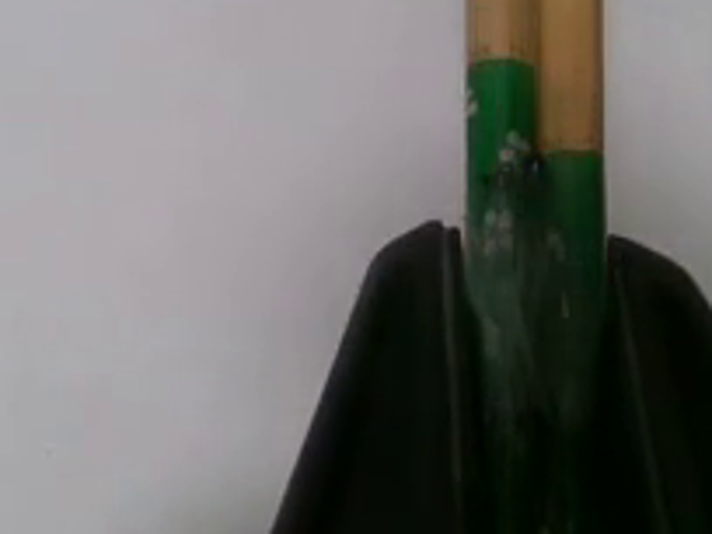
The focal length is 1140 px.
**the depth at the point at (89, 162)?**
From the lens, the point at (89, 162) is about 16.0 centimetres away.

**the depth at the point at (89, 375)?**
From the lens, the point at (89, 375) is about 15.8 centimetres away.

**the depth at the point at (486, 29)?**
From the lens, the point at (486, 29) is about 11.5 centimetres away.

